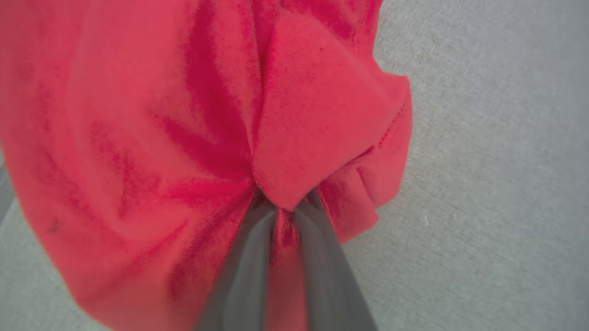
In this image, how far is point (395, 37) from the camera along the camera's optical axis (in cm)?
14.1

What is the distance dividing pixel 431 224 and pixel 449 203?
0.016 meters

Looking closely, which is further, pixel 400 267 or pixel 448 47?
pixel 448 47

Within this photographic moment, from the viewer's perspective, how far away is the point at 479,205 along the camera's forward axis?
0.125 metres

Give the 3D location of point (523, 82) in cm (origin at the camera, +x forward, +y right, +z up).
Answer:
(14.1, 15.5, 5.1)

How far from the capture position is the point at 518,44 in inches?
5.78

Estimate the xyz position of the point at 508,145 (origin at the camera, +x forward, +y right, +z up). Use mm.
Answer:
(132, 133, 8)

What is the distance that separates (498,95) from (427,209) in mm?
90

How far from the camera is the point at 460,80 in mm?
138

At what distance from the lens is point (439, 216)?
12.4 cm

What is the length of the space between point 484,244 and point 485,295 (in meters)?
0.028

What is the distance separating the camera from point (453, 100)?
13.5 cm

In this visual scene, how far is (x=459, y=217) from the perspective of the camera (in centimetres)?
12.4

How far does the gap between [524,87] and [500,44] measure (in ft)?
0.108

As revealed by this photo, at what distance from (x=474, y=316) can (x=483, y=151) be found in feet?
0.307

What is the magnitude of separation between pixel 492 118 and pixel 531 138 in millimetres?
30

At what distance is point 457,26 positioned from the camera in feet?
0.475

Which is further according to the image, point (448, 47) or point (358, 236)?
point (448, 47)

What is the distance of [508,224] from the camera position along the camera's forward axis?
0.125 meters

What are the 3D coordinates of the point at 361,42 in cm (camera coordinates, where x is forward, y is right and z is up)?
(12.8, 4.0, 6.7)
